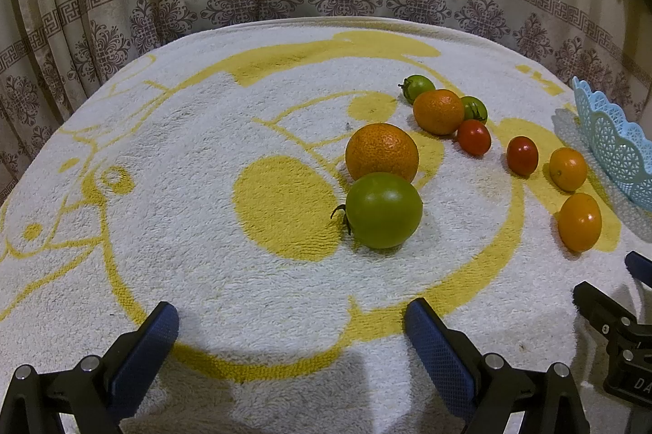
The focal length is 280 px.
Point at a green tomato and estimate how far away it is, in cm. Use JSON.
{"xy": [383, 208], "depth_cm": 10.8}
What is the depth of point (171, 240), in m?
0.134
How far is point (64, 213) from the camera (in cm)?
15.0
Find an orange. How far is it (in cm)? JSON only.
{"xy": [378, 146], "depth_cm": 12.4}
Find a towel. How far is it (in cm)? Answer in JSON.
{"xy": [194, 185], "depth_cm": 15.6}
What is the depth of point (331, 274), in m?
0.121
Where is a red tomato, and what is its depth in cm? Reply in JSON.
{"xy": [474, 138], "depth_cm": 15.5}
